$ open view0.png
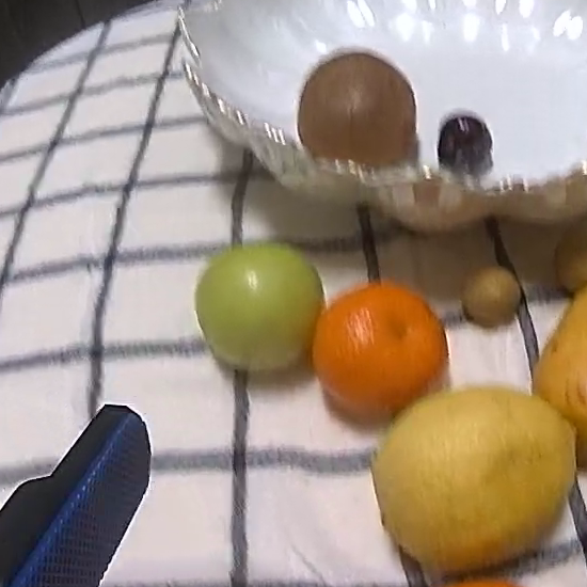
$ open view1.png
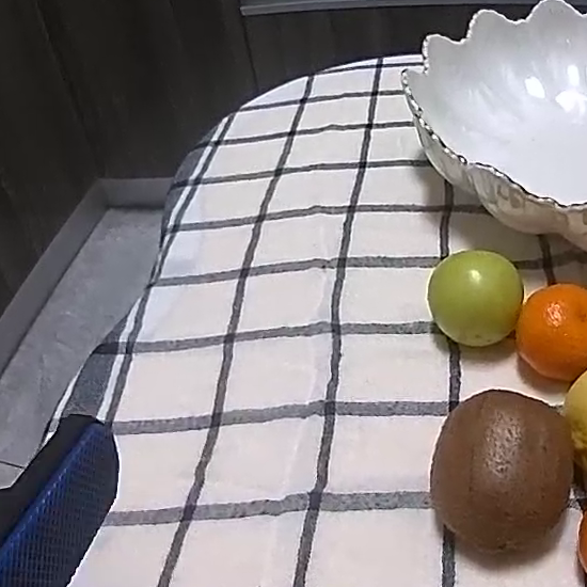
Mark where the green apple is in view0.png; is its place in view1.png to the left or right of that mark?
Right
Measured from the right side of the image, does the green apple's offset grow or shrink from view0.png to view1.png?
Shrink
